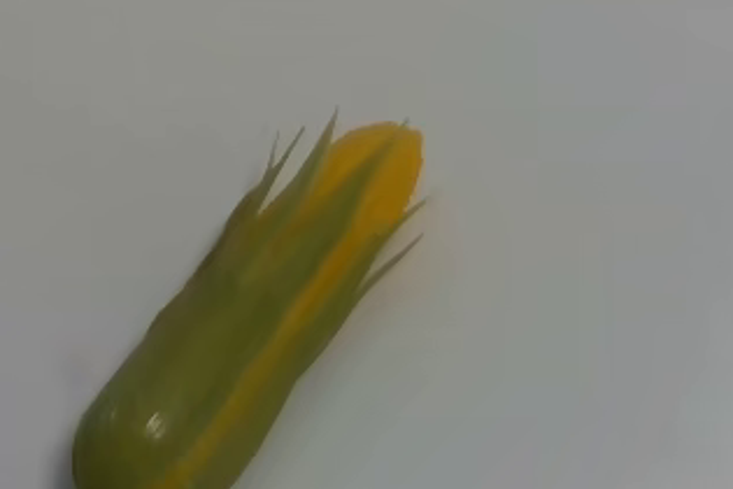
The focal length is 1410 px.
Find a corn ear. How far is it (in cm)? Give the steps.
Pixel: (247, 341)
Opposite edges: (175, 295), (294, 385)
Apparent size = √((294 - 175)² + (385 - 295)²) = 149 px
Actual size ≈ 4.8 cm
Depth = focal length · actual size / apparent size = 1410 · 4.8 / 149 = 45.4 cm
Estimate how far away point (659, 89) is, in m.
0.61
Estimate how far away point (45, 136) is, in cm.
55.5
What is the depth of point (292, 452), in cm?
46.9
